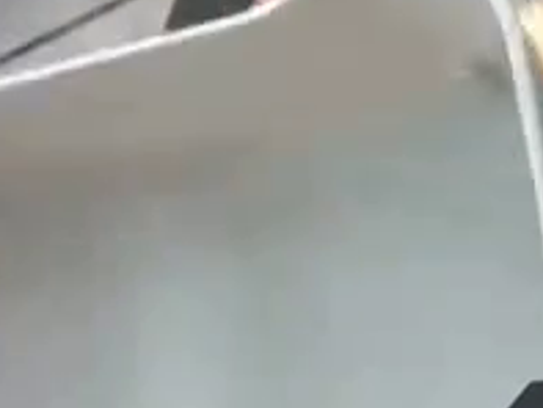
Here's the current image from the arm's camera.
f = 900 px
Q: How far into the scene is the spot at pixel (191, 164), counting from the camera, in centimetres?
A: About 22.2 centimetres from the camera.
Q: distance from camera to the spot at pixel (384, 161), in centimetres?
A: That's 19.7 centimetres.
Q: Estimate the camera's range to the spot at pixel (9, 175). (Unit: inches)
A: About 9.4 inches.
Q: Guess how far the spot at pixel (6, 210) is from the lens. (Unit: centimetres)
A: It's 25.0 centimetres away.
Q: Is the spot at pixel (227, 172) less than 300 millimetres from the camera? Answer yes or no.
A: yes
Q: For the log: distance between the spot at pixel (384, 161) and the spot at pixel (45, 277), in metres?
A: I get 0.100 metres.
